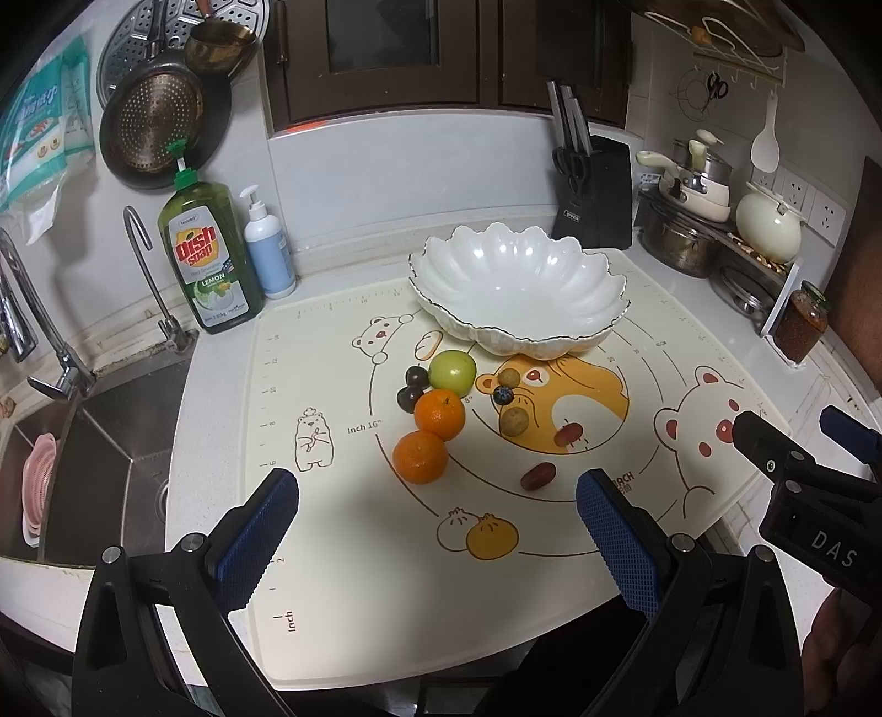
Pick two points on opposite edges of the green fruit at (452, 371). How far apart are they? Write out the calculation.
True span ≈ 4.5 cm
Opposite edges: (430, 363), (475, 379)
Apparent span = √((475 − 430)² + (379 − 363)²) = 48 px
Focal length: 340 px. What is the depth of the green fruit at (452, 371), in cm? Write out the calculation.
Depth = focal length × true span / apparent span = 340 × 4.5 / 48 = 31.9 cm
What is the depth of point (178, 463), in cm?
29.2
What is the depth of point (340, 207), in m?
0.49
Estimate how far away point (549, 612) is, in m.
0.20
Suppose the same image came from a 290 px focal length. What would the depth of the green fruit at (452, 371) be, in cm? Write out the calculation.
Depth = focal length × true span / apparent span = 290 × 4.5 / 48 = 27.2 cm
